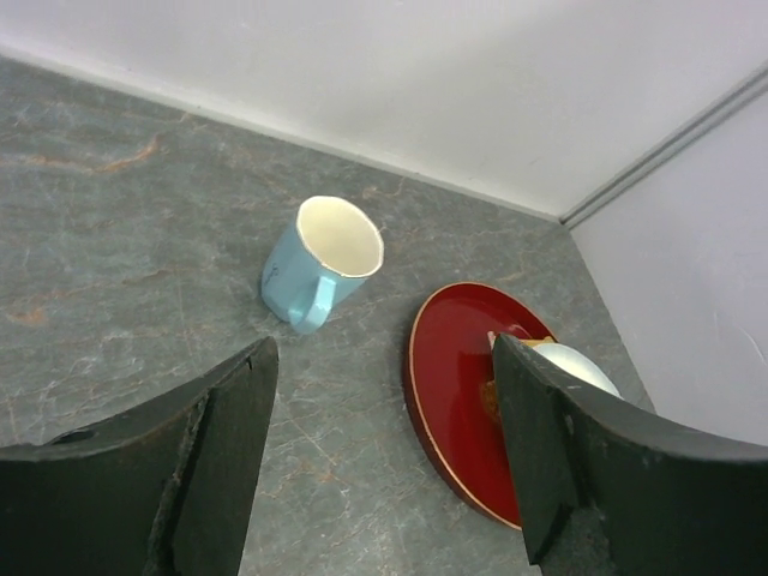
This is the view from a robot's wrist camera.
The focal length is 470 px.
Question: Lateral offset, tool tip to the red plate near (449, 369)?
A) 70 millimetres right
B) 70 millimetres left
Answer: A

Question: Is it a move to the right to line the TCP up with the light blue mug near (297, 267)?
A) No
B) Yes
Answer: A

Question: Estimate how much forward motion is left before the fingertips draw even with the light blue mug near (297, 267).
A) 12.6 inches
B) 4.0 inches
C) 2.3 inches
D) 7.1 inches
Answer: D

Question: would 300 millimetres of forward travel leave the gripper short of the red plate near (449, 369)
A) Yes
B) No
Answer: B

